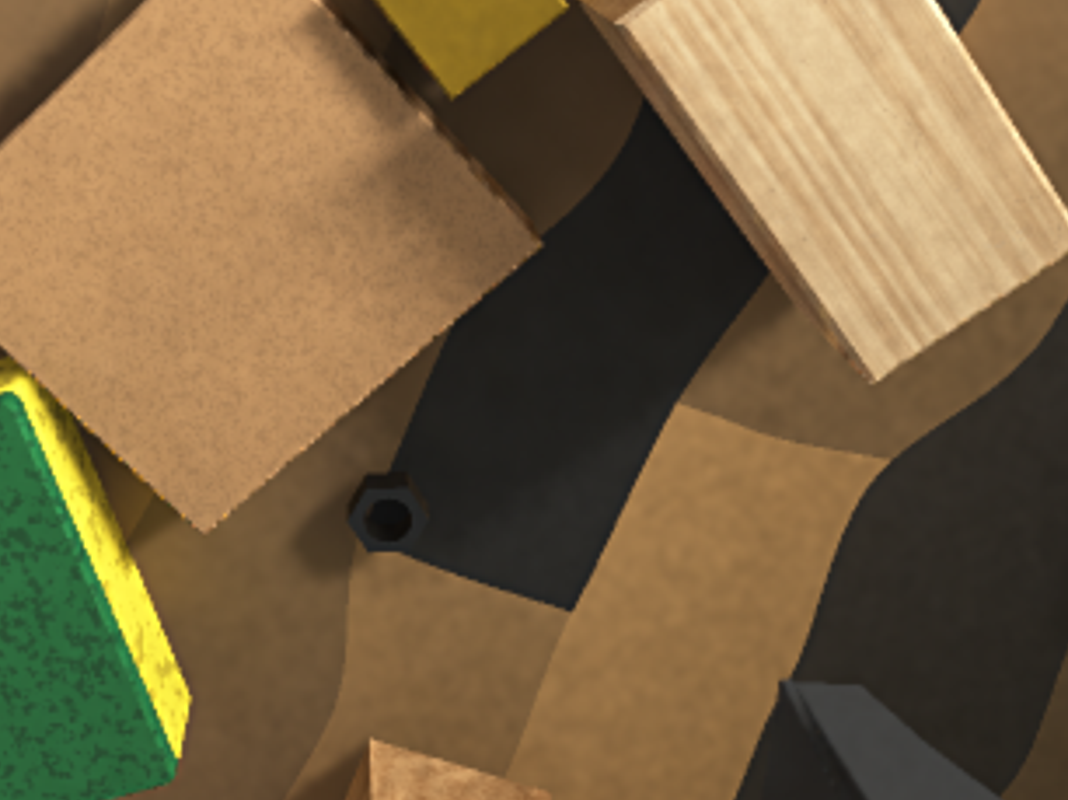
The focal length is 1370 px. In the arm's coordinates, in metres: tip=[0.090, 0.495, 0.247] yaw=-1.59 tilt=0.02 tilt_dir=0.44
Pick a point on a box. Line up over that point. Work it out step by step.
Box: pixel (221, 228)
Spot straight below the gripper: (296, 214)
Error right in the image ≈ -0.015 m
Error up in the image ≈ -0.003 m
Image right, in the arm's axes = (cos(yaw), sin(yaw)) = (cos(-1.59), sin(-1.59)) = (-0.019, -1.000)
Image up, in the arm's axes = (-sin(yaw), cos(yaw)) = (1.000, -0.019)
Move = error right × image right + error up × image up = -0.015 × (-0.019, -1.000) + (-0.003) × (1.000, -0.019) = (-0.003, 0.015) m
Target = tip + move = (0.090, 0.495) + (-0.003, 0.015) = (0.087, 0.510) m
Length of the move = √((-0.003)² + 0.015²) = 0.015 m
Already lined up (within 0.02 m)? 0.015 < 0.02, so yes
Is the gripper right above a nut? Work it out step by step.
Nut: pixel (389, 532)
Spot straight below the gripper: (296, 214)
Error right in the image ≈ 0.022 m
Error up in the image ≈ -0.079 m
Image right, in the arm's axes = (cos(yaw), sin(yaw)) = (cos(-1.59), sin(-1.59)) = (-0.019, -1.000)
Image up, in the arm's axes = (-sin(yaw), cos(yaw)) = (1.000, -0.019)
Move = error right × image right + error up × image up = 0.022 × (-0.019, -1.000) + (-0.079) × (1.000, -0.019) = (-0.079, -0.020) m
Target = tip + move = (0.090, 0.495) + (-0.079, -0.020) = (0.011, 0.475) m
Length of the move = √((-0.079)² + (-0.020)²) = 0.081 m
Lined up (within 0.02 m)? 0.081 ≥ 0.02, so no
